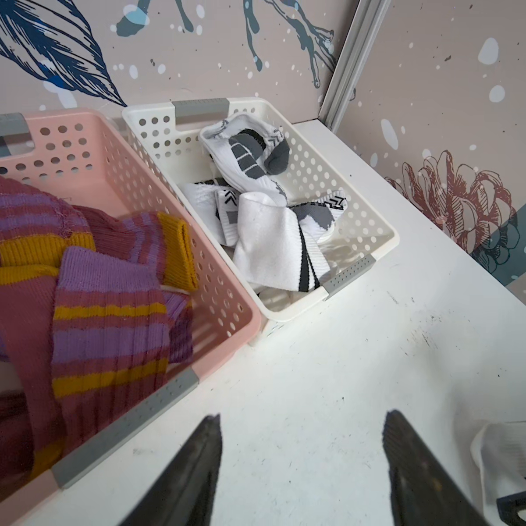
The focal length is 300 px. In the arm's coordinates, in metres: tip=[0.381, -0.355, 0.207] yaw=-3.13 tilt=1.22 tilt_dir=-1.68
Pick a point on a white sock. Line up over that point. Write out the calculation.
White sock: at (279, 258)
Going straight down, the gripper lands at: (222, 492)
Gap right in the picture ≈ 0.014 m
Gap up in the picture ≈ 0.155 m
Picture right, in the arm's axes = (cos(yaw), sin(yaw)) = (cos(-3.13), sin(-3.13)) = (-1.000, -0.012)
Picture up, in the arm's axes = (-sin(yaw), cos(yaw)) = (0.012, -1.000)
Move = gap right × picture right + gap up × picture up = 0.014 × (-1.000, -0.012) + 0.155 × (0.012, -1.000) = (-0.012, -0.155) m
Target = tip + move = (0.381, -0.355) + (-0.012, -0.155) = (0.369, -0.510) m
Length of the move = √((-0.012)² + (-0.155)²) = 0.155 m
Lined up already (within 0.02 m)? 0.155 ≥ 0.02, so no
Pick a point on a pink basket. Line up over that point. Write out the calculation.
Pink basket: at (83, 165)
Going straight down, the gripper lands at: (222, 492)
Gap right in the picture ≈ -0.210 m
Gap up in the picture ≈ 0.272 m
Picture right, in the arm's axes = (cos(yaw), sin(yaw)) = (cos(-3.13), sin(-3.13)) = (-1.000, -0.012)
Picture up, in the arm's axes = (-sin(yaw), cos(yaw)) = (0.012, -1.000)
Move = gap right × picture right + gap up × picture up = -0.210 × (-1.000, -0.012) + 0.272 × (0.012, -1.000) = (0.213, -0.269) m
Target = tip + move = (0.381, -0.355) + (0.213, -0.269) = (0.594, -0.624) m
Length of the move = √(0.213² + (-0.269)²) = 0.343 m
Lined up already (within 0.02 m)? 0.343 ≥ 0.02, so no
